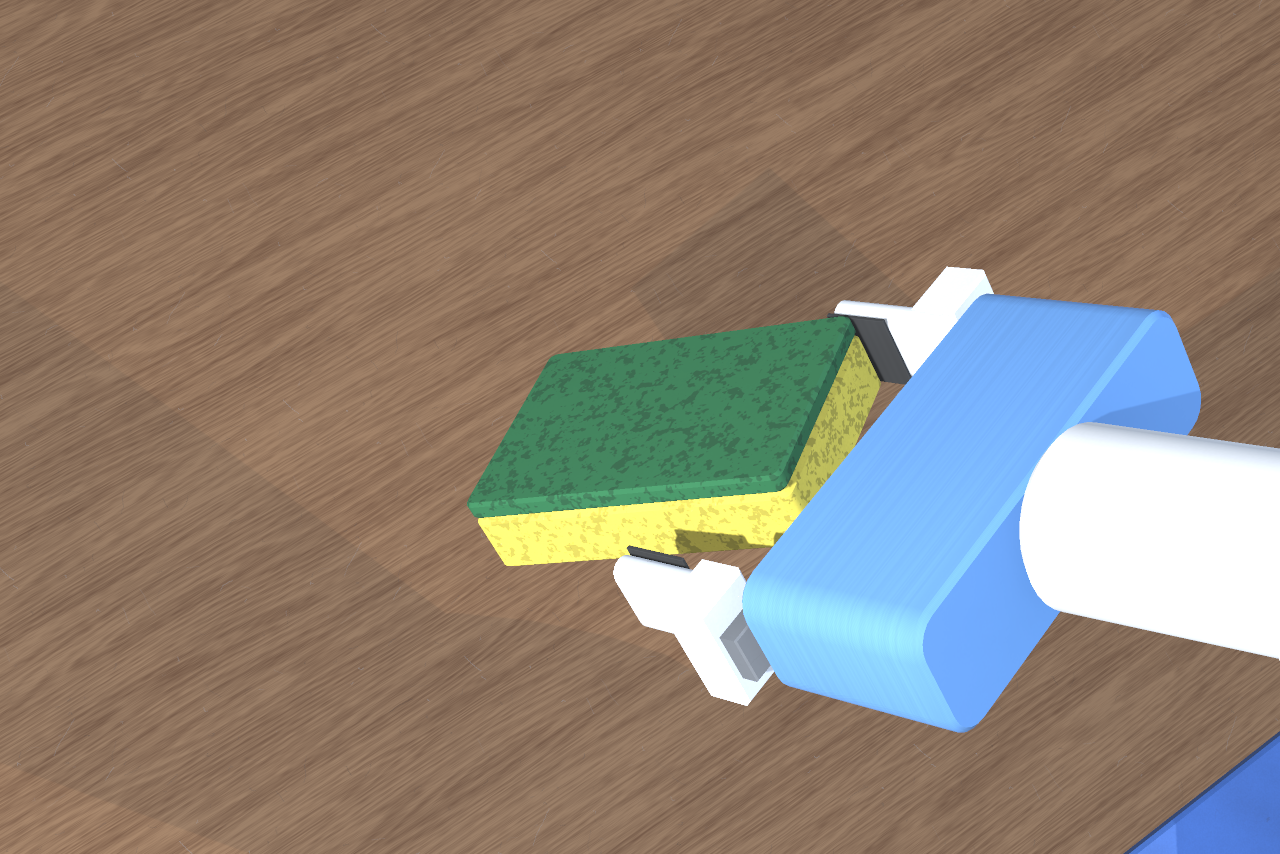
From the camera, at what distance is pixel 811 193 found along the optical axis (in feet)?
6.33

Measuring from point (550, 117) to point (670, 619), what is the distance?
138.4cm

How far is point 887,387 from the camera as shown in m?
1.87

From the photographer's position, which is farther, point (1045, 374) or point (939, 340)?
point (939, 340)

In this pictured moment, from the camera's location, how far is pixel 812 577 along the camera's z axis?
548mm

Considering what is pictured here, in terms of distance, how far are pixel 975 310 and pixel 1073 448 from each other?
79mm

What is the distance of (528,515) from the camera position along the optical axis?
0.65m

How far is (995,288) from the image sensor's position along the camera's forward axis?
1.93 metres

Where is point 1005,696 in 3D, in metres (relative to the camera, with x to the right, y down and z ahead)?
(0.288, 0.212, 1.785)

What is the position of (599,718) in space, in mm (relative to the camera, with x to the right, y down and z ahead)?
(-31, 221, 1723)

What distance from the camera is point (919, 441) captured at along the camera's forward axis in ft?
1.87

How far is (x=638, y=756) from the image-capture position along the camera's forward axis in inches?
67.57

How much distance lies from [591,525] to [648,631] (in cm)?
112.7

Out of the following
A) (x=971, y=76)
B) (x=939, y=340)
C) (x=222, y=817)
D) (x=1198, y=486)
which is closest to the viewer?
(x=1198, y=486)

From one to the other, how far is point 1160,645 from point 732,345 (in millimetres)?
1250

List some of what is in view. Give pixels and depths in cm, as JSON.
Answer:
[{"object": "sponge", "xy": [676, 443], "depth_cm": 62.8}]

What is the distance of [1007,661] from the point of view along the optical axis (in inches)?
21.39

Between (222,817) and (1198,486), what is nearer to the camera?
(1198,486)
